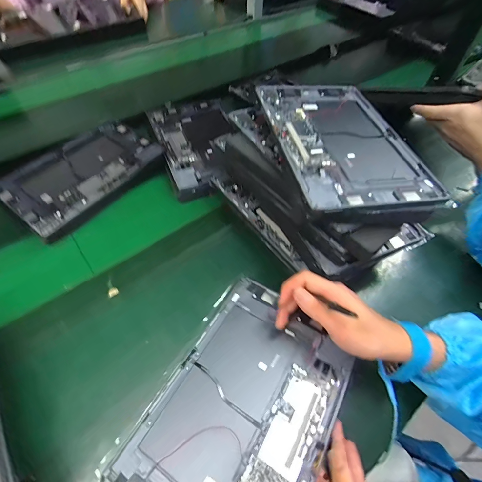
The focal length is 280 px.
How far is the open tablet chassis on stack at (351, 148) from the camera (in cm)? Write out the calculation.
Edge pixels: (256, 87), (448, 199)
True size ≈ 29.7 cm
Size in pixels = √((448 − 256)² + (199 − 87)²) = 222 px
Depth = focal length × true size ÷ size in pixels = 280 × 29.7 ÷ 222 = 37.5 cm
